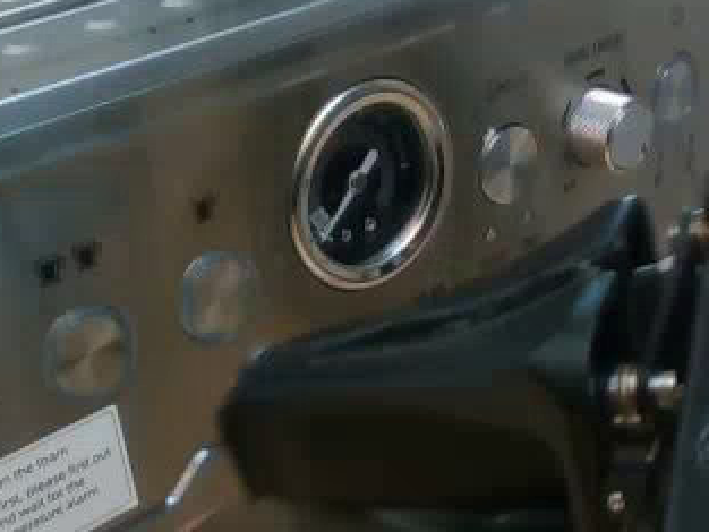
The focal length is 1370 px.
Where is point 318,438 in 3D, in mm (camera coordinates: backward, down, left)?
(-219, 28, 6)

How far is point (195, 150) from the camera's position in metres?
0.26

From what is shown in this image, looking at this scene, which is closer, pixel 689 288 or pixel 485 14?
pixel 689 288

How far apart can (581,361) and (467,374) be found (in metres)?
0.02

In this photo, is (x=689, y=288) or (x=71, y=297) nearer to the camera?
(x=689, y=288)

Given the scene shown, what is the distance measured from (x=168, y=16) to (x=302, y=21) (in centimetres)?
2.6

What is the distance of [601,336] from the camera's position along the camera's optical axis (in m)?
0.19

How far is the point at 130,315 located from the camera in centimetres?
26.4

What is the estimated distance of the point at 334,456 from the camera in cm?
21.9

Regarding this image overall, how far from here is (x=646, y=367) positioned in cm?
18.8

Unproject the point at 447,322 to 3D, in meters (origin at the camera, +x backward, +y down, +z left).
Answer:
(-0.216, 0.009, -0.015)

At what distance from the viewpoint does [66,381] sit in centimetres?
25.8

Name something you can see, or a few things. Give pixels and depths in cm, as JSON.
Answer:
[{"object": "pressure gauge", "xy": [368, 184], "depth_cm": 29.9}]

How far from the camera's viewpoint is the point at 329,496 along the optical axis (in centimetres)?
22.5

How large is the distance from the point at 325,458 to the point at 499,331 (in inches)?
1.50

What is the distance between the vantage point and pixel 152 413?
0.900 feet

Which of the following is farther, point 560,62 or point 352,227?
point 560,62

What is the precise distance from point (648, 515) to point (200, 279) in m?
0.13
